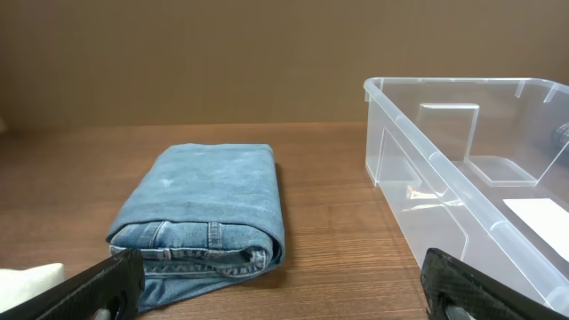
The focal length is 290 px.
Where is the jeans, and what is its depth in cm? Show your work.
Pixel: (209, 200)
Endpoints: (110, 243), (279, 192)
Span in pixels = sqrt((279 - 110)^2 + (243 - 192)^2) = 177 px
Physical span ≈ 17.9 cm
Distance = focal length * physical span / span in pixels = 290 * 17.9 / 177 = 29.3 cm
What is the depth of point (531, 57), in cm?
56.9
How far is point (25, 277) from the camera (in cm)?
22.6
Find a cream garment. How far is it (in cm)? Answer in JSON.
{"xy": [26, 284], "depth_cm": 21.7}
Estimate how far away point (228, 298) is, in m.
0.268
